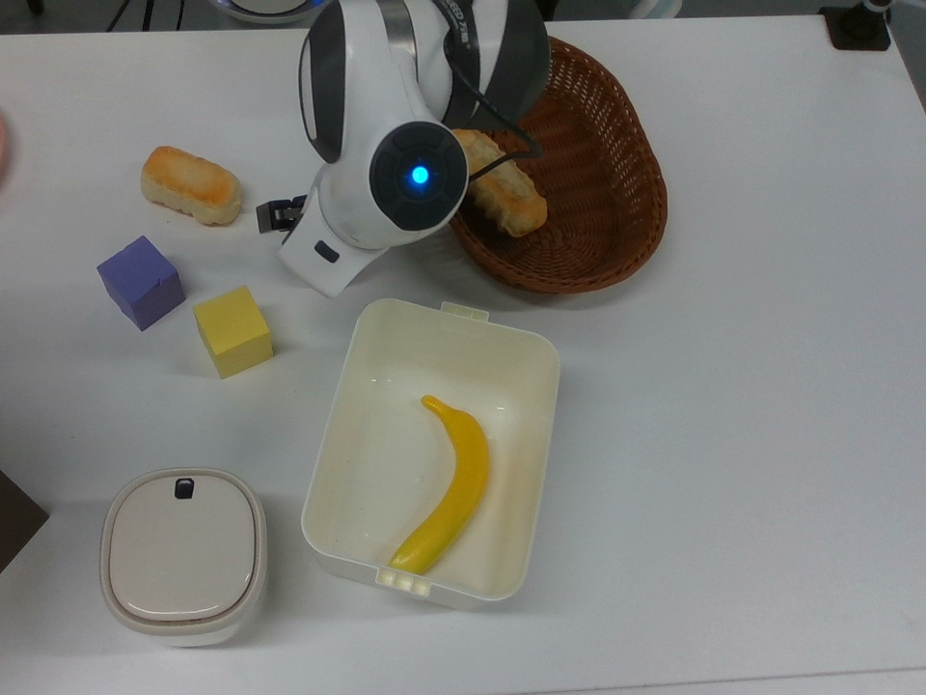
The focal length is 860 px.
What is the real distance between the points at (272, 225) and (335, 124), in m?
0.21
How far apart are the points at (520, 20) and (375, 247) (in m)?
0.20
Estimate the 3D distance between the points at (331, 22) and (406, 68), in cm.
6.5
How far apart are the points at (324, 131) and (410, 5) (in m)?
0.11
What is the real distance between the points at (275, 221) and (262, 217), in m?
0.05
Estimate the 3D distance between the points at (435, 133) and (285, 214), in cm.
26.0
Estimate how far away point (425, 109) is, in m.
0.57
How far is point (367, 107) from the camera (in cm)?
57.9
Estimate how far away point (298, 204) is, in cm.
80.4
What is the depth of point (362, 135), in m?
0.58
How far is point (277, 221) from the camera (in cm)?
79.6
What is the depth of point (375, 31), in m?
0.59
